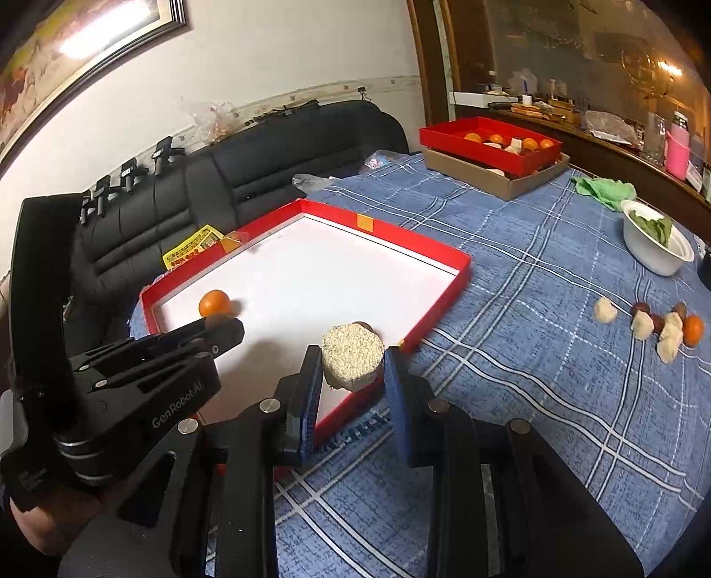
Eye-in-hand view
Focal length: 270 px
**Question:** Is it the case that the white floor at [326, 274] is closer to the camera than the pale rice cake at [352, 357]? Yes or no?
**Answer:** no

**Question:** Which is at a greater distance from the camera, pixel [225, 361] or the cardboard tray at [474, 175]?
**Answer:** cardboard tray at [474, 175]

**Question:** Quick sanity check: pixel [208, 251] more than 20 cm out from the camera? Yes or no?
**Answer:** yes

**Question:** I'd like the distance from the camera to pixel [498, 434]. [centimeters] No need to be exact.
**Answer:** 7

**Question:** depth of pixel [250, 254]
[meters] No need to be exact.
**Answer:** 0.33

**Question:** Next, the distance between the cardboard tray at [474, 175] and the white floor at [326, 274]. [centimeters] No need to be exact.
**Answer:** 31

